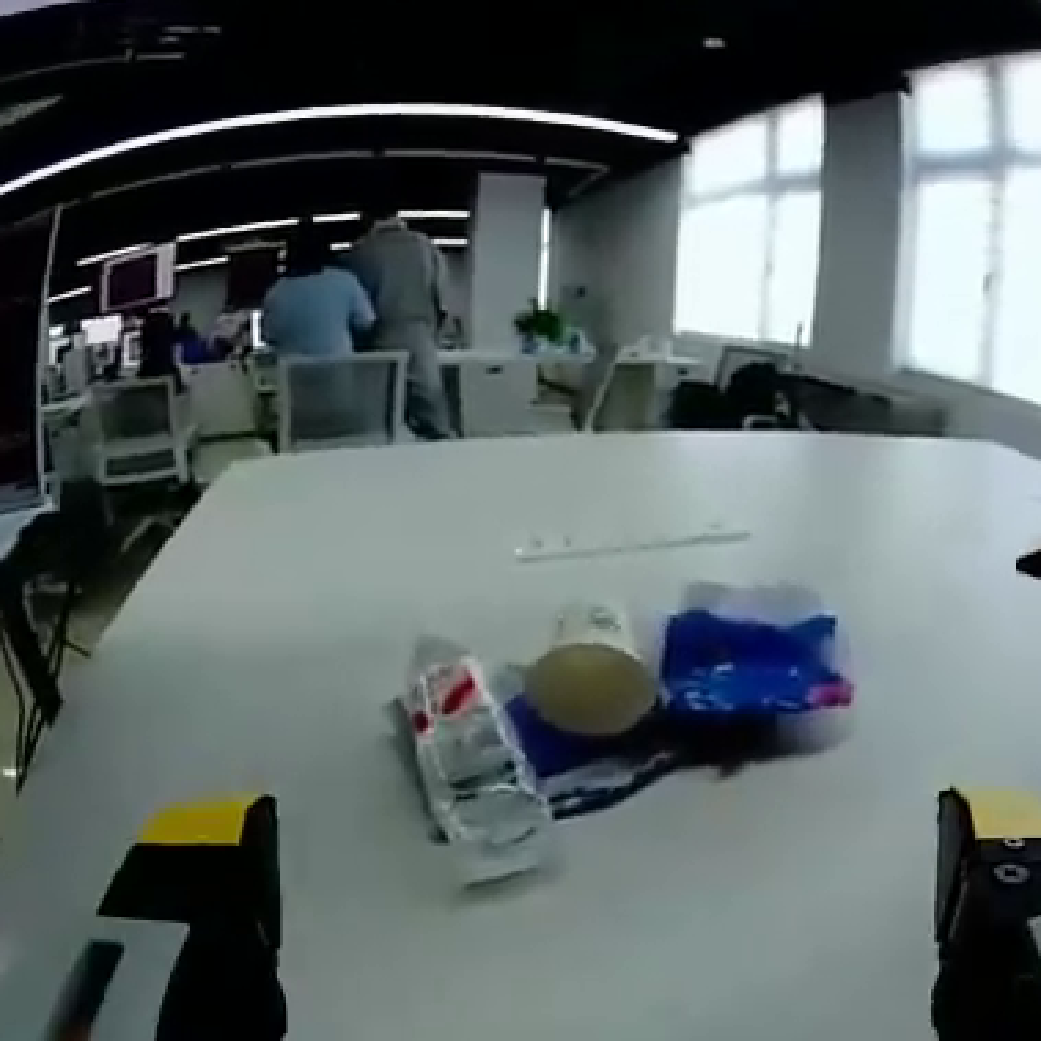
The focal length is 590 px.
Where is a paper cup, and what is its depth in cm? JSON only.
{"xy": [591, 688], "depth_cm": 33.5}
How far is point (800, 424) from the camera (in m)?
2.973
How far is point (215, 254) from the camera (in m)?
4.642
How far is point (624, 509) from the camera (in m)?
0.791
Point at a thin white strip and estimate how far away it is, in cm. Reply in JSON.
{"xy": [333, 111], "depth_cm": 285.3}
